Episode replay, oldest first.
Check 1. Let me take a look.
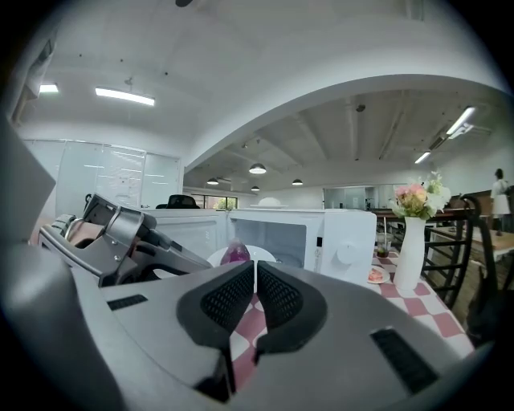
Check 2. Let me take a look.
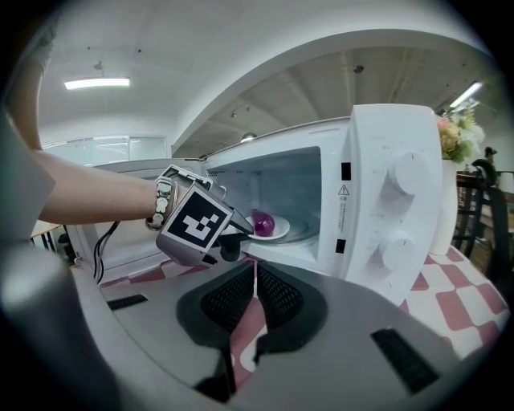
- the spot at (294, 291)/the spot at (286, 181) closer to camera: spot at (294, 291)
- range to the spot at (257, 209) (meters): 0.51
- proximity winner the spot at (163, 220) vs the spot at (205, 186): spot at (163, 220)
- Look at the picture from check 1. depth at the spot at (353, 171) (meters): 3.82
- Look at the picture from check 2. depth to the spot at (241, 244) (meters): 0.27
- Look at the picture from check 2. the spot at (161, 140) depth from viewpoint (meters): 2.35
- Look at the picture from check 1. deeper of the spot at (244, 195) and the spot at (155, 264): spot at (244, 195)
